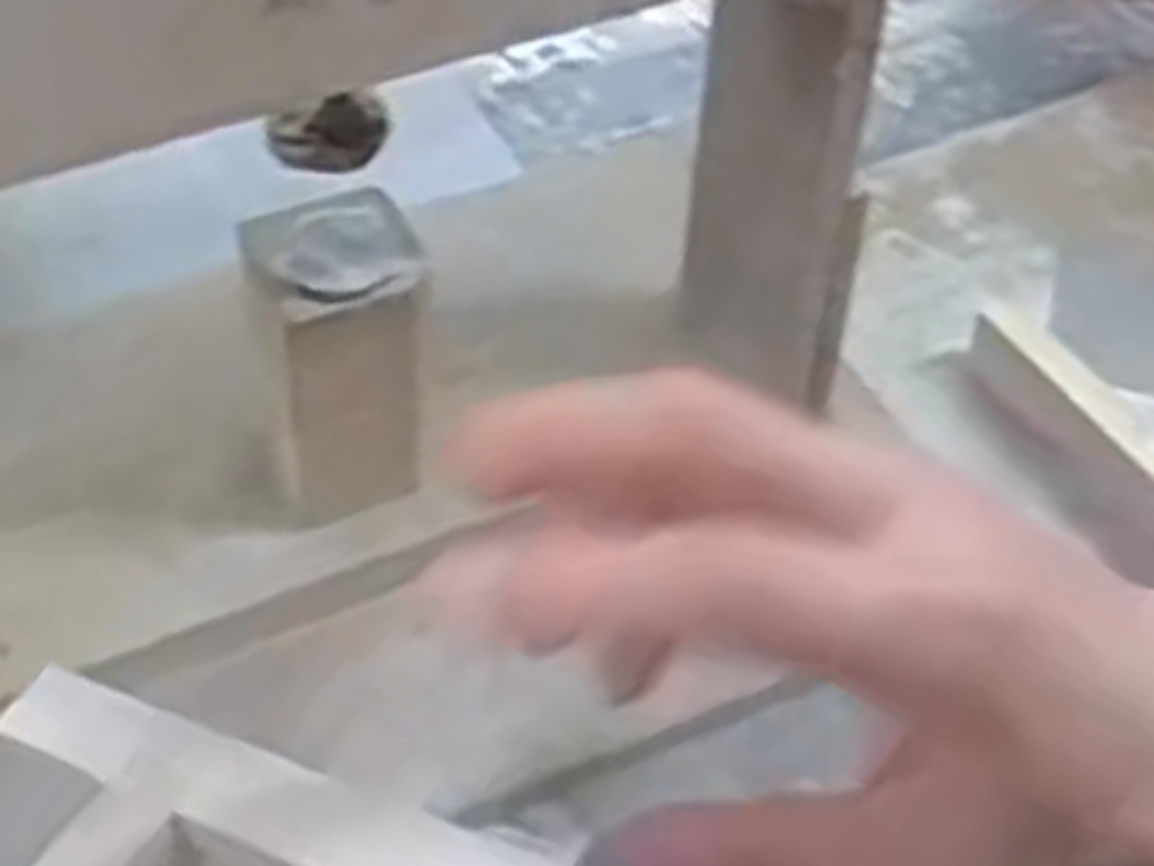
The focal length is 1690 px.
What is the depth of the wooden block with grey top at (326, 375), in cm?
63.3
